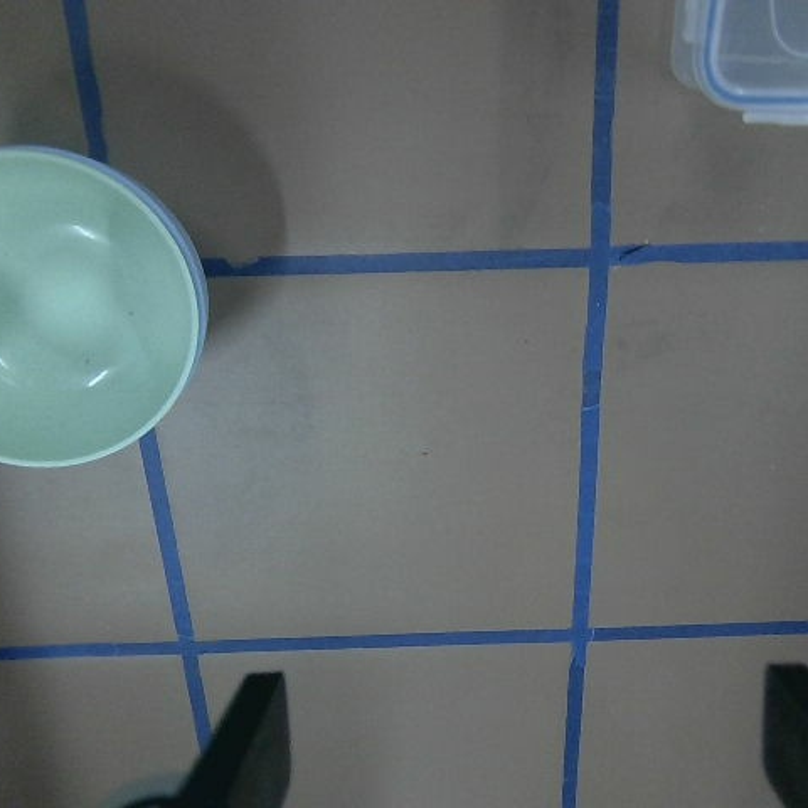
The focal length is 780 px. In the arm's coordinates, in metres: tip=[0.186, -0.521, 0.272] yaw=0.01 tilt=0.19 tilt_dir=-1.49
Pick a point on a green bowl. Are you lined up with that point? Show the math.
Green bowl: pixel (64, 302)
Going straight down, the gripper lands at: (477, 359)
Error right in the picture ≈ -0.208 m
Error up in the picture ≈ 0.039 m
Picture right, in the arm's axes = (cos(yaw), sin(yaw)) = (cos(0.01), sin(0.01)) = (1.000, 0.010)
Picture up, in the arm's axes = (-sin(yaw), cos(yaw)) = (-0.010, 1.000)
Move = error right * picture right + error up * picture up = -0.208 * (1.000, 0.010) + 0.039 * (-0.010, 1.000) = (-0.208, 0.037) m
New position = tip + move = (0.186, -0.521) + (-0.208, 0.037) = (-0.022, -0.484) m
Distance to move = sqrt((-0.208)^2 + 0.037^2) = 0.211 m
Lined up (within 0.02 m)? 0.211 >= 0.02, so no
